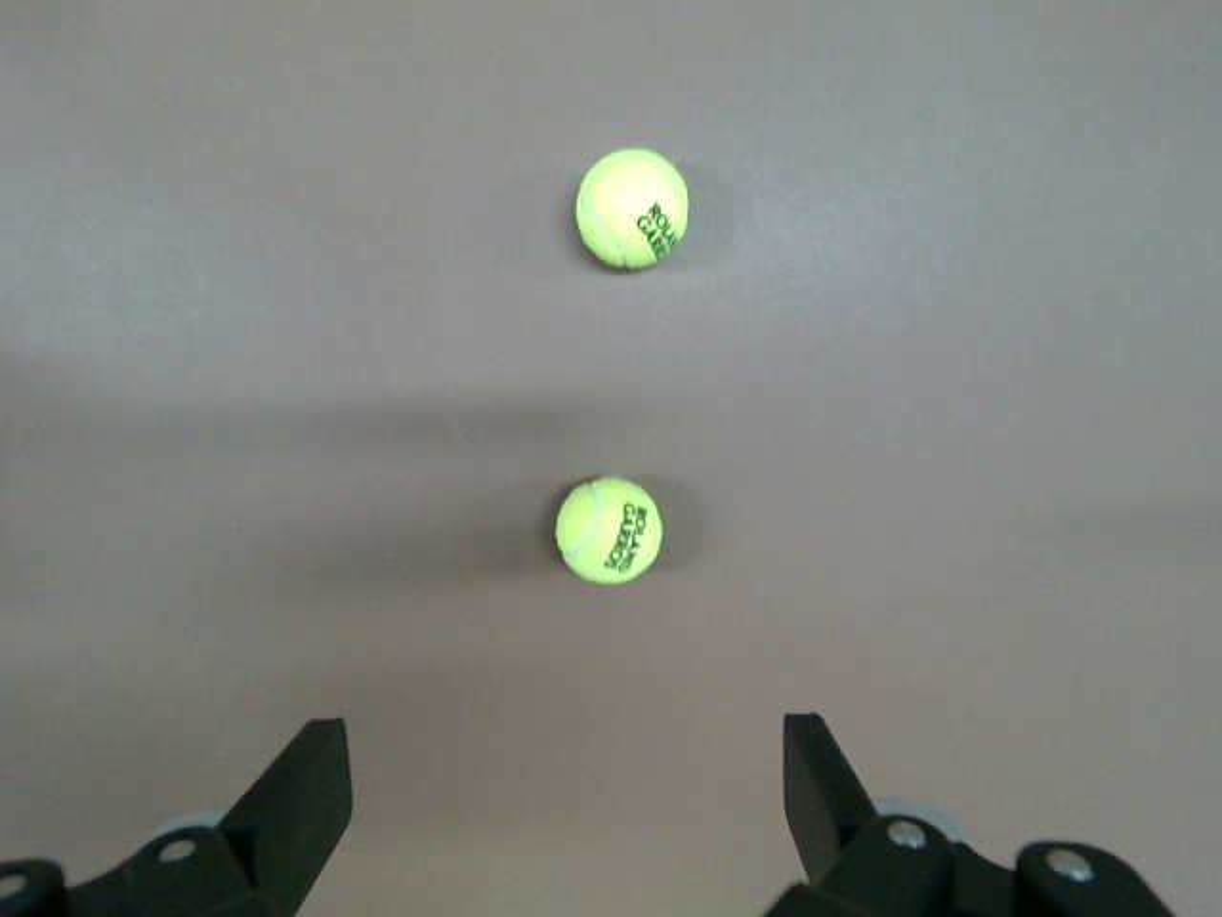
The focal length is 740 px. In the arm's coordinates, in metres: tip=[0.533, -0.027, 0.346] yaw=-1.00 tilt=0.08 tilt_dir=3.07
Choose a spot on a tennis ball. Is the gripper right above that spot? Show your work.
Tennis ball: at (634, 195)
Going straight down, the gripper lands at: (619, 456)
Gap right in the picture ≈ 0.012 m
Gap up in the picture ≈ 0.162 m
Picture right, in the arm's axes = (cos(yaw), sin(yaw)) = (cos(-1.00), sin(-1.00)) = (0.540, -0.841)
Picture up, in the arm's axes = (-sin(yaw), cos(yaw)) = (0.841, 0.540)
Move = gap right × picture right + gap up × picture up = 0.012 × (0.540, -0.841) + 0.162 × (0.841, 0.540) = (0.143, 0.077) m
New position = tip + move = (0.533, -0.027) + (0.143, 0.077) = (0.676, 0.050) m
Length of the move = √(0.143² + 0.077²) = 0.162 m
Lined up (within 0.02 m)? 0.162 ≥ 0.02, so no
